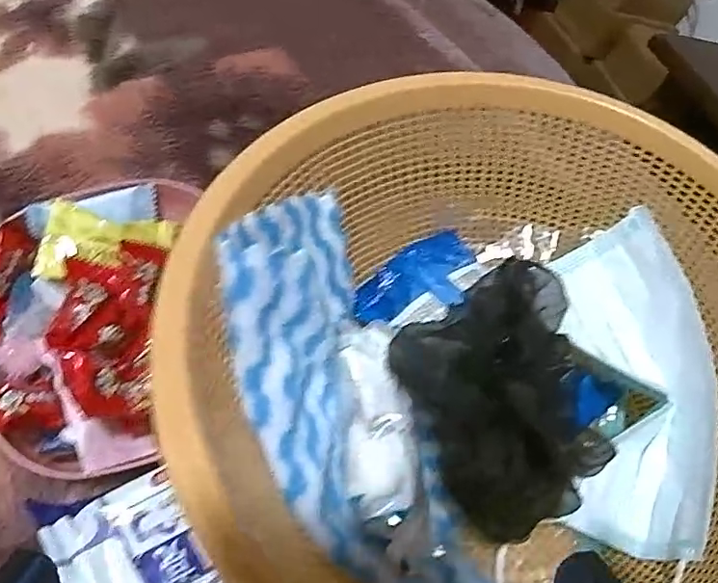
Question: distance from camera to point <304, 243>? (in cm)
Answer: 24.8cm

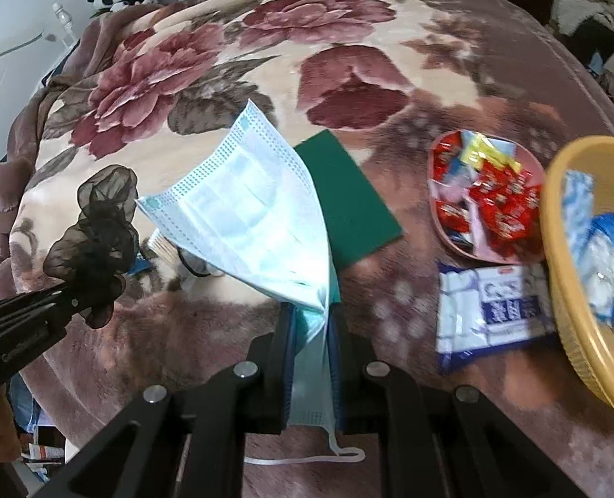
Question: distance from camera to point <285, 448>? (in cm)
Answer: 18.5cm

